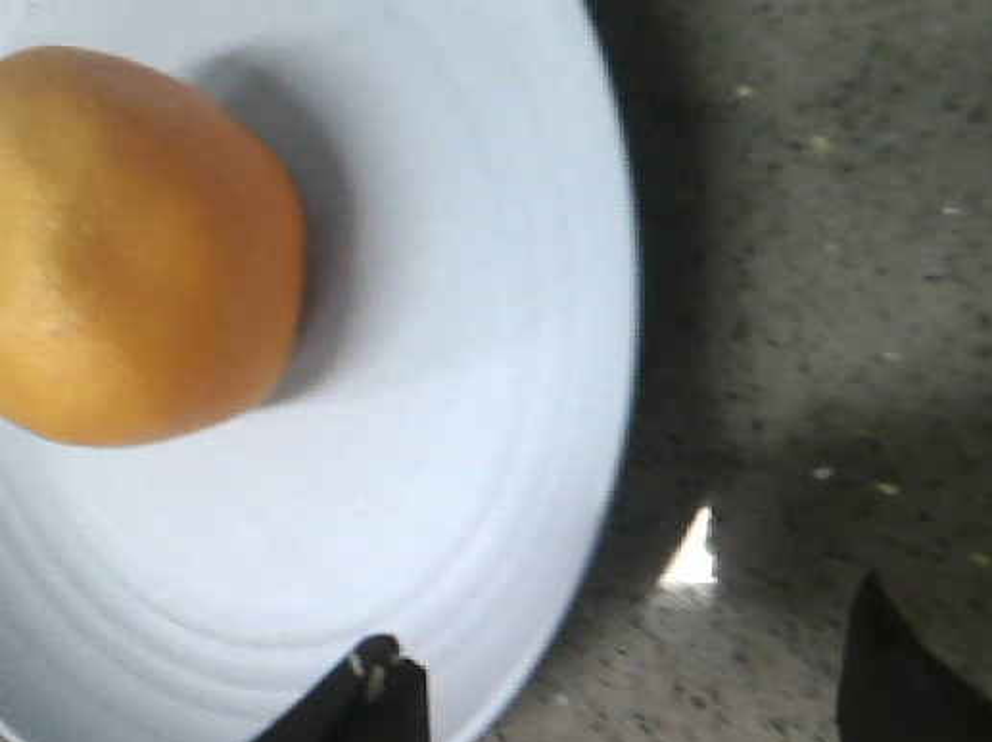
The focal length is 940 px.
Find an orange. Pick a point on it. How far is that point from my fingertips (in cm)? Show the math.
Where the fingertips would meet: pixel (632, 697), depth: about 11.7 cm
Orange: pixel (150, 221), depth: about 16.1 cm
Forward = object depth - fingertip depth = 16.1 - 11.7 = 4.4 cm
Right of the fingertips: about -8.0 cm
Down from the fingertips: about -6.9 cm
Total distance = sqrt(forward^2 + right^2 + down^2) = sqrt(4.4^2 + (-8.0)^2 + (-6.9)^2) = 11.4 cm
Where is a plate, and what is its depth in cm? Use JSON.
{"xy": [415, 493], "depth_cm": 20.1}
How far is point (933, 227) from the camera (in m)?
0.160
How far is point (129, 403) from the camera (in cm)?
16.9
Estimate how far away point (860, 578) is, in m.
0.169
